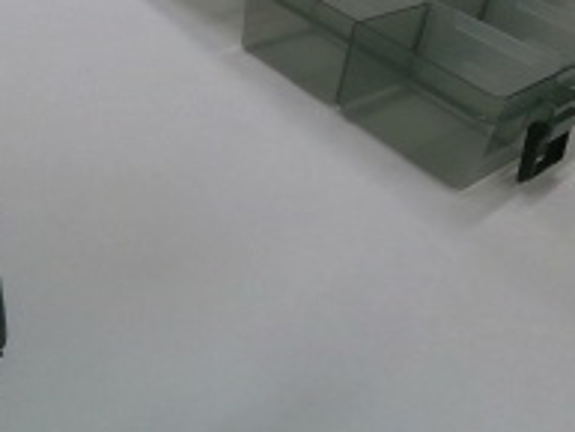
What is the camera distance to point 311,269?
20.2cm

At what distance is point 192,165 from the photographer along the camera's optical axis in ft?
0.750

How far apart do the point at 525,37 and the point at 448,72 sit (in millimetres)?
100

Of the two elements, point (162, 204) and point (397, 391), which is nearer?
point (397, 391)

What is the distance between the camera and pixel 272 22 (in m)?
0.276

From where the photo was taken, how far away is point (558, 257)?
0.227 m

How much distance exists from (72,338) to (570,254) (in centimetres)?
16.6

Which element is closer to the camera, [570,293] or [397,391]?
[397,391]

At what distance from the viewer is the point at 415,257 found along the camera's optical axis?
0.703 feet

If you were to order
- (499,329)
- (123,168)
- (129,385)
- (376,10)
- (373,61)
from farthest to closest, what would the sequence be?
1. (376,10)
2. (373,61)
3. (123,168)
4. (499,329)
5. (129,385)

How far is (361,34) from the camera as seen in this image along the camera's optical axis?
24.1 cm

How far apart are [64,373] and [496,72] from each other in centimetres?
19.6

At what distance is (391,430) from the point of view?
165mm

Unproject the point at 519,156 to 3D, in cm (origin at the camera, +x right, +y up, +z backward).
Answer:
(9.2, 2.4, -26.5)

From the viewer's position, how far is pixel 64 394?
0.154 meters

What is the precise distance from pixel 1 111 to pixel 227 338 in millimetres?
129

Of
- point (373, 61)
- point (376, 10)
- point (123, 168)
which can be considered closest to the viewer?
point (123, 168)

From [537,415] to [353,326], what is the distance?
5.2cm

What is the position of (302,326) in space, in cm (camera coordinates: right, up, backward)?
(0.4, -3.1, -18.5)

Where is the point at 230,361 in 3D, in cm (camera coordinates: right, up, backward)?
(-1.5, -3.8, -17.1)

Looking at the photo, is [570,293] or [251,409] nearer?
[251,409]

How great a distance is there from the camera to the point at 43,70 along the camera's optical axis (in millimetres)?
259

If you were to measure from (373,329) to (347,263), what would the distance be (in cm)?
2.5
